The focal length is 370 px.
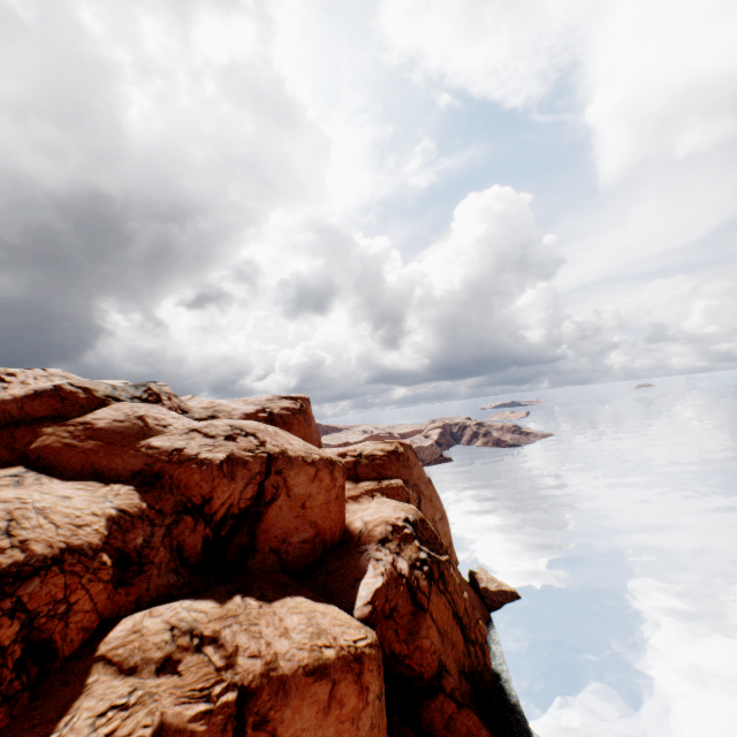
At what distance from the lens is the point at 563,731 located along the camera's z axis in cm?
2788

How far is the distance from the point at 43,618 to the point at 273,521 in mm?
15433

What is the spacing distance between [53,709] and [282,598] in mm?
10750

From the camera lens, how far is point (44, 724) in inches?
535

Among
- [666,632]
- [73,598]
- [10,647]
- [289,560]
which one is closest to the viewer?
[10,647]

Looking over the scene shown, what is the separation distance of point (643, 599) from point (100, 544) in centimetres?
5321

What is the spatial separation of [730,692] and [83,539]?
47.3 m

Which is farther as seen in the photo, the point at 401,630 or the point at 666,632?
the point at 666,632

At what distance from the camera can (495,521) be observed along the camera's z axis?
230 ft

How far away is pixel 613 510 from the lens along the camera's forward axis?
221ft

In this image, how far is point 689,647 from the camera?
112ft

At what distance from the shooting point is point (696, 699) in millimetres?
29000

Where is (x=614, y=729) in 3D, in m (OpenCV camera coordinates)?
(18.38, 26.99, 27.55)

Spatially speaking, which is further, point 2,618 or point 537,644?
point 537,644

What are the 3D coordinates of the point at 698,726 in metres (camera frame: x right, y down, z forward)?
(24.13, 26.15, 26.95)

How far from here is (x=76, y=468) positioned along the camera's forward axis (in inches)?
952

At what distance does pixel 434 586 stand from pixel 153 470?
2311 centimetres

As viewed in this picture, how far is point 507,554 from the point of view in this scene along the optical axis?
185ft

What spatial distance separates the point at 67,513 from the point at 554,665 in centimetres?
4141

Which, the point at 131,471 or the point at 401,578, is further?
the point at 401,578

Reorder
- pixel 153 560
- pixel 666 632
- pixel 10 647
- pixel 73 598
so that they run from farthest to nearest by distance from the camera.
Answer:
pixel 666 632, pixel 153 560, pixel 73 598, pixel 10 647

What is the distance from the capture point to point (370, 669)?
20.0 meters

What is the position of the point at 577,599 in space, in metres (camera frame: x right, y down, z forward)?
(24.62, 27.20, 43.41)
